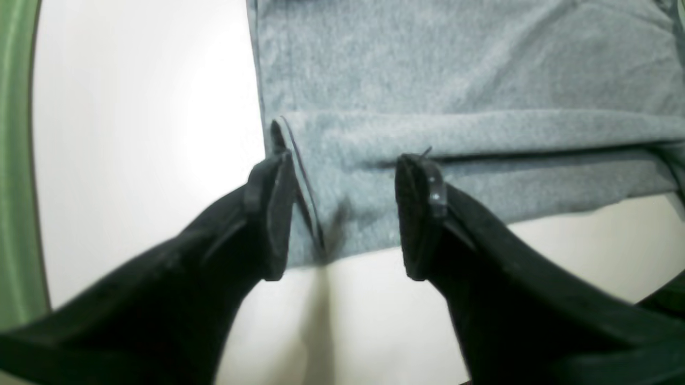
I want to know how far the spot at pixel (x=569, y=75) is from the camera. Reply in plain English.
That's 12 inches.
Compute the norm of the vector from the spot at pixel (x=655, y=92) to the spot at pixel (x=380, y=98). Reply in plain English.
About 16 inches apart.
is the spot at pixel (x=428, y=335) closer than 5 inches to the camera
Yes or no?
no
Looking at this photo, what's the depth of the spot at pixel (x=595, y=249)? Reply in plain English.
Somewhere near 12 inches.
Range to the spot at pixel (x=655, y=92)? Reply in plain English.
About 14 inches.
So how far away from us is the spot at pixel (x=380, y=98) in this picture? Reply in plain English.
9 inches from the camera.
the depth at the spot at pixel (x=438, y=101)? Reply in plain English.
Approximately 10 inches.
